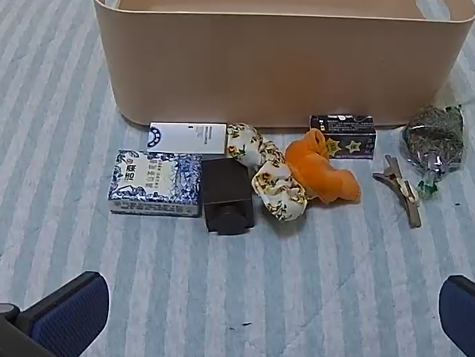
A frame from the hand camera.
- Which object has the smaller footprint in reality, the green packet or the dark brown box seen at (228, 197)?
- the dark brown box
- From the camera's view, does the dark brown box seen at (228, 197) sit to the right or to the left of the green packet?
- left
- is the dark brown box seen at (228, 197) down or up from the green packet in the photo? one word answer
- down
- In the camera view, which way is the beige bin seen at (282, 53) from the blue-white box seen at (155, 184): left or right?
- right
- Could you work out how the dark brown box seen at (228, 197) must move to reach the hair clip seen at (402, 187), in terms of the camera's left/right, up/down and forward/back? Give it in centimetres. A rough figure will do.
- 12 cm to the right, 0 cm up, 4 cm forward
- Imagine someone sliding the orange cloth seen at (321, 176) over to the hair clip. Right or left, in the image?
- right
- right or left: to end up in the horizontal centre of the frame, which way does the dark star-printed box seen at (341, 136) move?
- left
